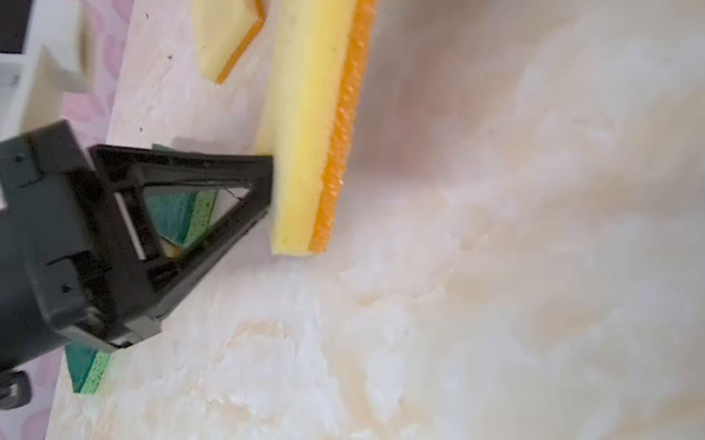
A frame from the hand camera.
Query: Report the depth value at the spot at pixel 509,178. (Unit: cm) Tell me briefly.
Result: The spot at pixel 509,178 sits 25.2cm from the camera.
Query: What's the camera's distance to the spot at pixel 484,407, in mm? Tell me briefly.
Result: Relative to the camera, the spot at pixel 484,407 sits at a depth of 233mm.
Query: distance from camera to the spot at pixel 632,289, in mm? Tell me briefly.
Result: Looking through the camera, the spot at pixel 632,289 is about 205mm away.
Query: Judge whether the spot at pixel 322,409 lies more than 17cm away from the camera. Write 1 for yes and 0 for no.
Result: 1
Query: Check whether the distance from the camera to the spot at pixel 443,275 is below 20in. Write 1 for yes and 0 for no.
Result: 1
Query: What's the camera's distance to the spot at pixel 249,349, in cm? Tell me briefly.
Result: The depth of the spot at pixel 249,349 is 36.2cm.
